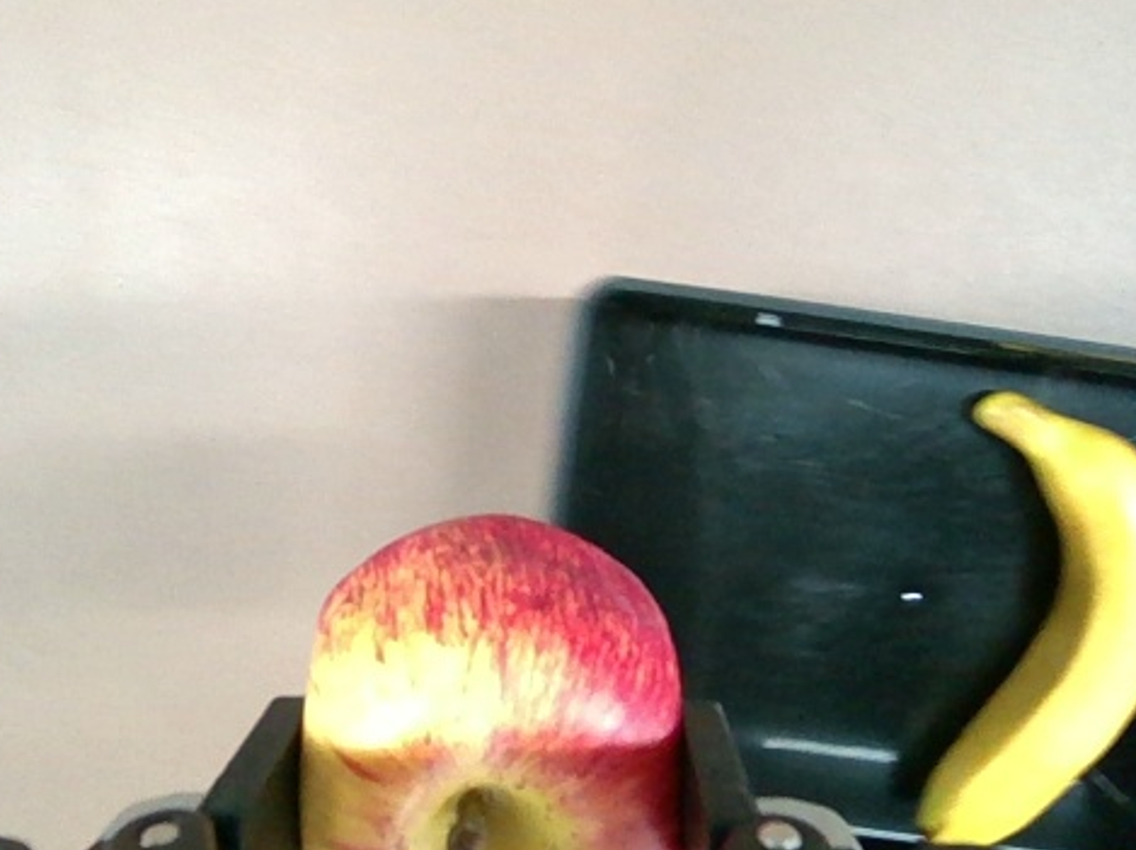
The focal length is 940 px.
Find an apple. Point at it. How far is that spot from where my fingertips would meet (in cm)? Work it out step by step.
Where the fingertips would meet: at (493, 774), depth ≈ 16.4 cm
Apple: at (488, 778), depth ≈ 13.3 cm
Forward = object depth − fingertip depth = 13.3 − 16.4 = -3.1 cm
Right of the fingertips ≈ 0.1 cm
Down from the fingertips ≈ -1.1 cm
Distance = √(forward² + right² + down²) = √((-3.1)² + 0.1² + (-1.1)²) = 3.3 cm
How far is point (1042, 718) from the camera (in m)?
0.364
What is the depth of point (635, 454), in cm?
39.0
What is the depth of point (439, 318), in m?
0.385
